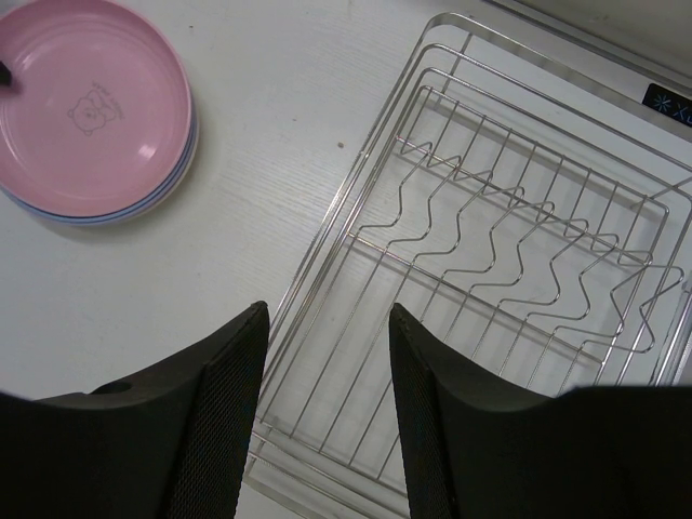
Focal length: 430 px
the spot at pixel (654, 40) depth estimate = 444 mm
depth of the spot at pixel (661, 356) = 426 mm
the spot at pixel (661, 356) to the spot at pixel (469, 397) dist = 471 mm
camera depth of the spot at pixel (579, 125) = 444 mm
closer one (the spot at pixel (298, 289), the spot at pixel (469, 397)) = The spot at pixel (469, 397)
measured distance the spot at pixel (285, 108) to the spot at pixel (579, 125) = 310 mm
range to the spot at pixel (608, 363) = 420 mm
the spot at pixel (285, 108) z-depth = 441 mm
